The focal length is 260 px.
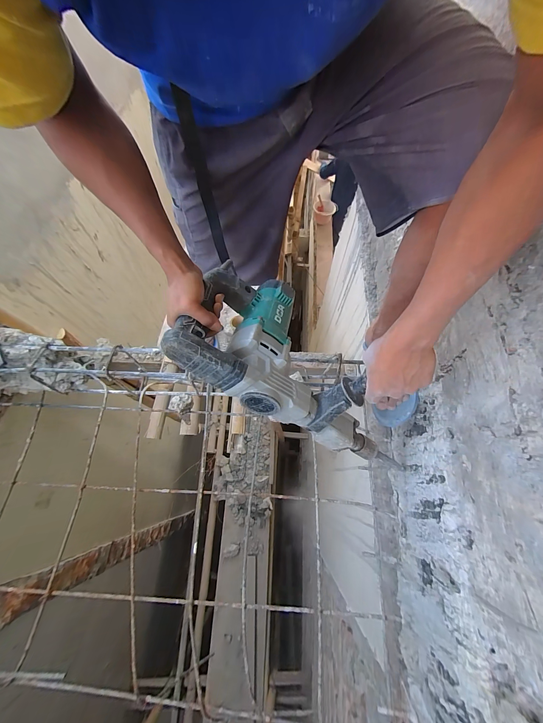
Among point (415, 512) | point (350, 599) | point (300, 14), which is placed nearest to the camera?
point (300, 14)

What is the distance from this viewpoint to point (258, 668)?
189.3cm

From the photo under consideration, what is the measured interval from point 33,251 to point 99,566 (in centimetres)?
174.2

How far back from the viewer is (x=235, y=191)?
0.471 meters

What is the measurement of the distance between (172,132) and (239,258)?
0.826 feet

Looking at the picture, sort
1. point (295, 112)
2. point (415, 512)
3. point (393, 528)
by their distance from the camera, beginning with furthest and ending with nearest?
point (393, 528) > point (415, 512) > point (295, 112)

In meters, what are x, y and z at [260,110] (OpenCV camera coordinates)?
(-0.016, -0.365, 0.377)

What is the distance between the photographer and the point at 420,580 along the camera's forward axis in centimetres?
50.5

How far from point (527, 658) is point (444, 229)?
0.477 meters

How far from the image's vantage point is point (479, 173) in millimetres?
239

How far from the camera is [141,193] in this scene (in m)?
0.342

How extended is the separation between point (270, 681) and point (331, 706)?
0.888 meters

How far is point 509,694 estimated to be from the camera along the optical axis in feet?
1.116

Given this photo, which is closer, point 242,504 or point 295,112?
point 295,112

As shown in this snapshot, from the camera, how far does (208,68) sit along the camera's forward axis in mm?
231

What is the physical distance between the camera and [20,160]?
97.0 centimetres

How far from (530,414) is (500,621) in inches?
10.42

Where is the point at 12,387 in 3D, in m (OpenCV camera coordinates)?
(-0.738, 0.073, 0.737)

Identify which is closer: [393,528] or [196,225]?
[196,225]

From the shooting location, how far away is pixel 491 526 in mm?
344

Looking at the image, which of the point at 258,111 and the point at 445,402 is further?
the point at 445,402

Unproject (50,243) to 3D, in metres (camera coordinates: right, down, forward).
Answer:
(-0.930, -0.499, 1.090)

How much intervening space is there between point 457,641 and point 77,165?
2.792 feet
